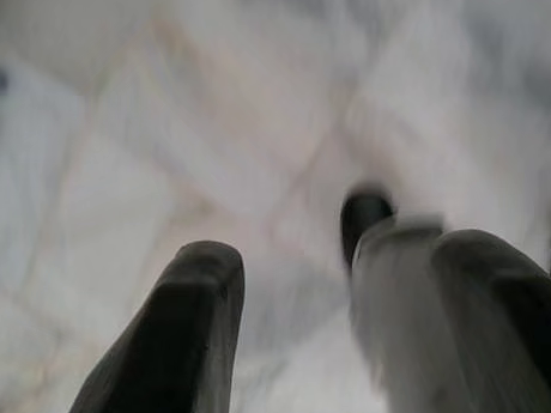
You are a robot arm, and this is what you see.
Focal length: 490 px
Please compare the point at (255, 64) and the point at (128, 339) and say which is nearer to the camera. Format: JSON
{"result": "point at (128, 339)"}

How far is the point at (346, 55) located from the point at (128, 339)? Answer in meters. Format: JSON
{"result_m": 0.588}

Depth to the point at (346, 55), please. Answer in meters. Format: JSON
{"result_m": 0.607}

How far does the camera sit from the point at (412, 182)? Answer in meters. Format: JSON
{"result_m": 0.600}

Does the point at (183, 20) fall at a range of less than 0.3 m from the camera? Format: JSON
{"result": false}

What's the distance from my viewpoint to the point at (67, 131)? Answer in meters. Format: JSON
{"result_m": 0.657}

